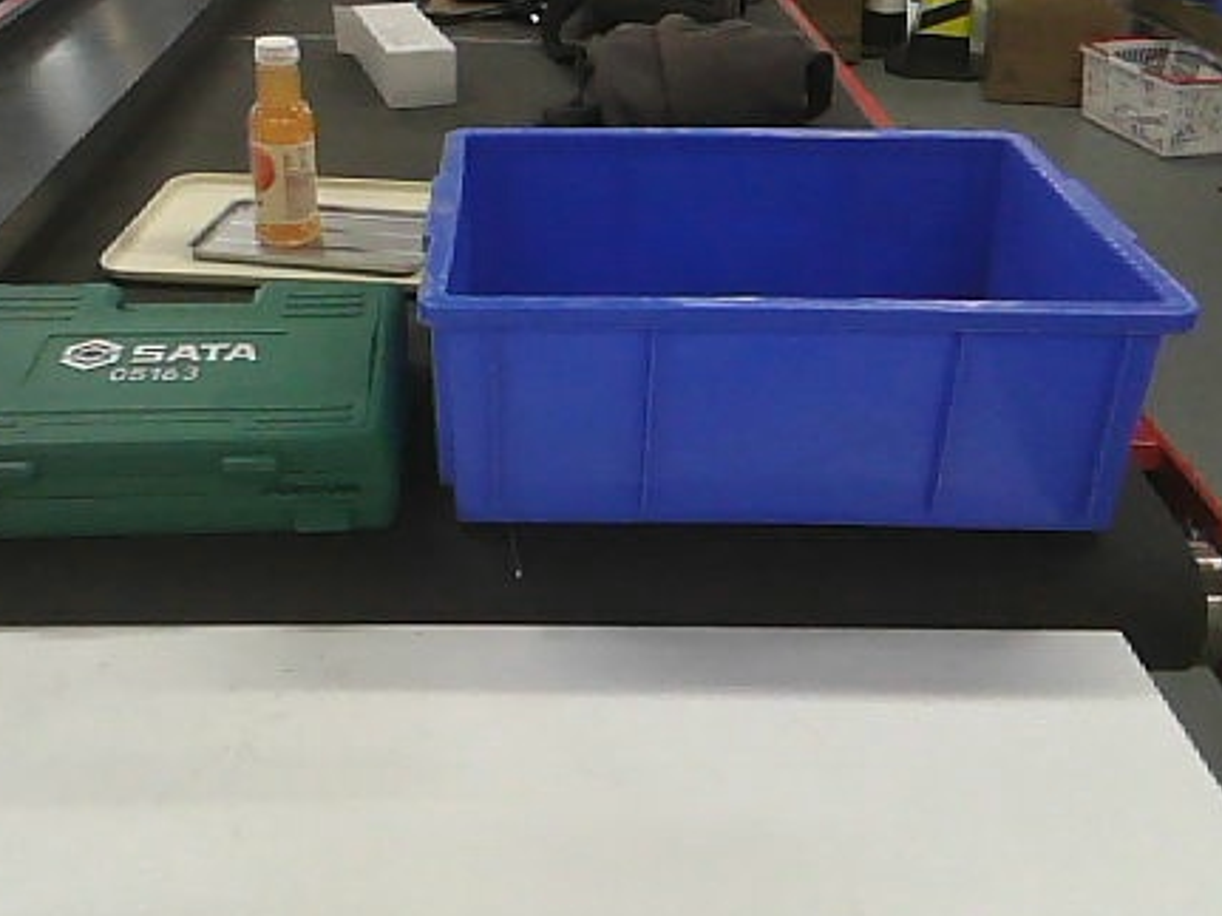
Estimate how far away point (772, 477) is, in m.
0.917
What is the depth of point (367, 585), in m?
0.923
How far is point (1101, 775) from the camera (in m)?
0.795
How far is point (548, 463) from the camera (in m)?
0.925
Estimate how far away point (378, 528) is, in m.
0.940
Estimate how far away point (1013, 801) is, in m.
0.781
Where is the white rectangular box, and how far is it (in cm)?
(409, 63), 176.6 cm
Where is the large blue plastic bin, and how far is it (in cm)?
(664, 330), 86.4 cm
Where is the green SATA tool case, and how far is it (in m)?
(15, 412), 0.945 m
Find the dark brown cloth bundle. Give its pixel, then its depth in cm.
(681, 69), 157.3 cm
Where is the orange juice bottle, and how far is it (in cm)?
(282, 146), 132.2 cm
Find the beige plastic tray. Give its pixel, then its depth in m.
(163, 242), 1.380 m
